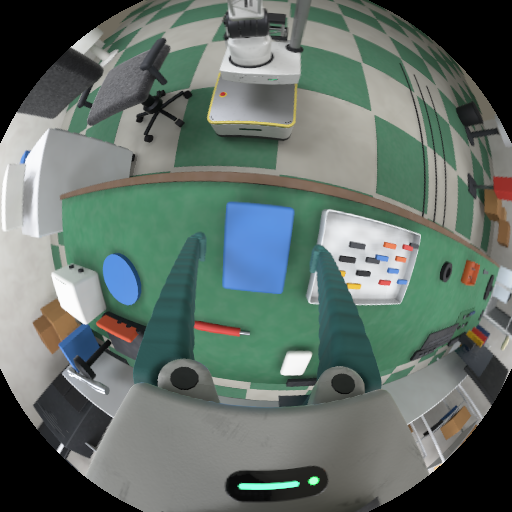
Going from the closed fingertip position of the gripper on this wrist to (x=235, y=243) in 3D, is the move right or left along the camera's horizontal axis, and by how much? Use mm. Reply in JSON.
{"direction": "left", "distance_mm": 45}

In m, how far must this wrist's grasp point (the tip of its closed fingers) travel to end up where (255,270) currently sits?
0.049

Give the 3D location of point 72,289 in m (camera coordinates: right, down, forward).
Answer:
(-0.638, 0.116, 0.324)

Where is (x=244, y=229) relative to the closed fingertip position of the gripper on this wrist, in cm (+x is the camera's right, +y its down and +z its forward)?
(-2.7, -3.9, 0.9)

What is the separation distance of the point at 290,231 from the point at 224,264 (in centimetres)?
14.4

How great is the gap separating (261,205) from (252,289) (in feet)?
0.554

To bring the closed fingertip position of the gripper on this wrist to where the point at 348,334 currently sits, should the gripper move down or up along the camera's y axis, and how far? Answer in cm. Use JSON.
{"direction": "down", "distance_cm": 5.2}

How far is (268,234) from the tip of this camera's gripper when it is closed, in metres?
0.036

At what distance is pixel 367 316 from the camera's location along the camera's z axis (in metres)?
0.458

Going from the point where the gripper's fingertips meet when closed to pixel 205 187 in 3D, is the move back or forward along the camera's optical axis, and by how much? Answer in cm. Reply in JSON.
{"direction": "forward", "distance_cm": 7.4}

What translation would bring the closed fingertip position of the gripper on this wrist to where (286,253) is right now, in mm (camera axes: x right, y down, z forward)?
(53, 5, 18)

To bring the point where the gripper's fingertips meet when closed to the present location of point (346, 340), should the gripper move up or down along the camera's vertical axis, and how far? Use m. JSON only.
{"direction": "down", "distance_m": 0.052}

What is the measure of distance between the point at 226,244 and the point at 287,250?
4.64 inches

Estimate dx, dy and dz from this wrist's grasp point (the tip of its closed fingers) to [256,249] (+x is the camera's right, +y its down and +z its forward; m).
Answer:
(-0.005, -0.002, 0.018)

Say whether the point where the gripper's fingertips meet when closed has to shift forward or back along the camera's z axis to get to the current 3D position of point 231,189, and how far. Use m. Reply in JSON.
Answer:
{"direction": "forward", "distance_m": 0.074}

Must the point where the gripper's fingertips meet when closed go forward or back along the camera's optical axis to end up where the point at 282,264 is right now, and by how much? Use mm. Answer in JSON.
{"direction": "forward", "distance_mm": 24}

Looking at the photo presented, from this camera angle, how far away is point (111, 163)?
775 millimetres

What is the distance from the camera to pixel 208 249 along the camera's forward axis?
0.418 metres

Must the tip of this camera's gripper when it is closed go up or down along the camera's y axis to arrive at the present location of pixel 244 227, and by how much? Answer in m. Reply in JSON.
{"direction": "up", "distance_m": 0.043}

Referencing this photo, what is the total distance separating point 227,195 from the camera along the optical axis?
38.1 cm
